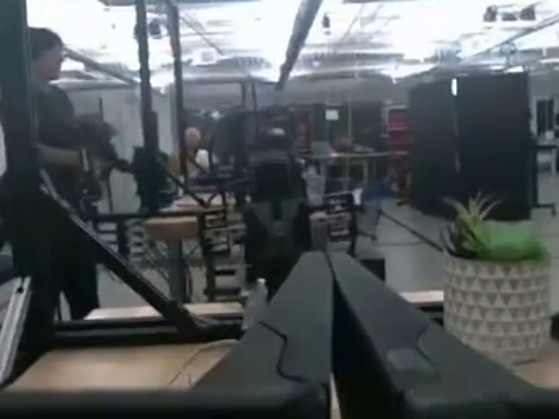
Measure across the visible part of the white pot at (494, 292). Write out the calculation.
Real size ≈ 12.3 cm
Edge pixels: (446, 308), (550, 314)
Size in pixels = √((550 - 446)² + (314 - 308)²) = 104 px
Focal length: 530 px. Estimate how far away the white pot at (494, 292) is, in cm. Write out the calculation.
Depth = focal length × real size / size in pixels = 530 × 12.3 / 104 = 62.7 cm
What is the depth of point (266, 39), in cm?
511.4
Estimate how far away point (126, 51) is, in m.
4.861
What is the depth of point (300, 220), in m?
0.594
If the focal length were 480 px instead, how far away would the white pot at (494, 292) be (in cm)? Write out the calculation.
Depth = focal length × real size / size in pixels = 480 × 12.3 / 104 = 56.8 cm
